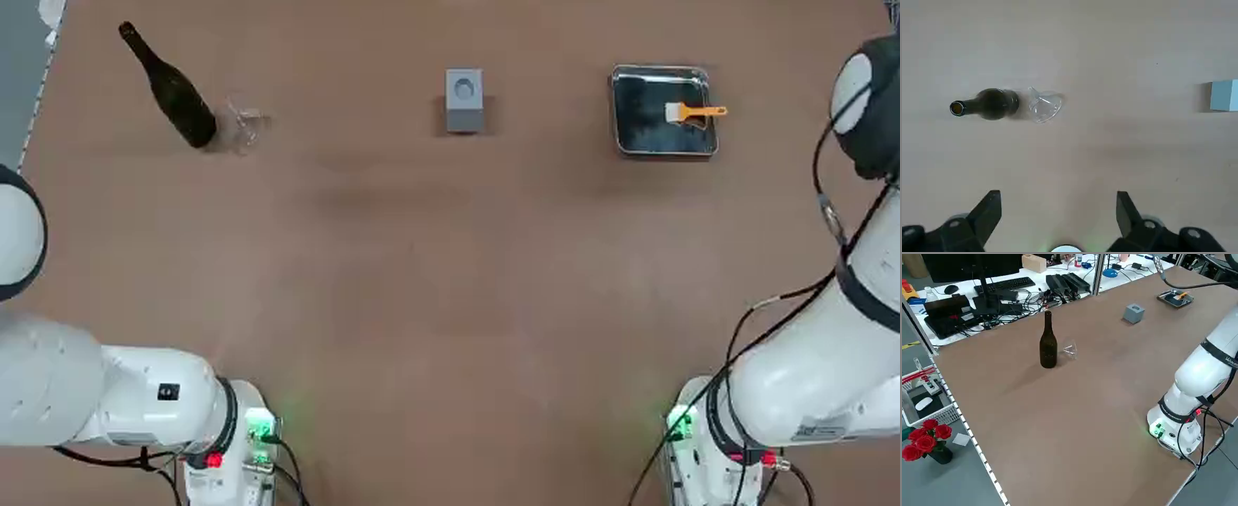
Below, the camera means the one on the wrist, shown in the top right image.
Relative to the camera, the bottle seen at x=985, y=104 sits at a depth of 47.2 cm.
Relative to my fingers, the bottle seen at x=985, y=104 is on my left.
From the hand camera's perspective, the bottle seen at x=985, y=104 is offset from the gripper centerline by 6.6 cm up.
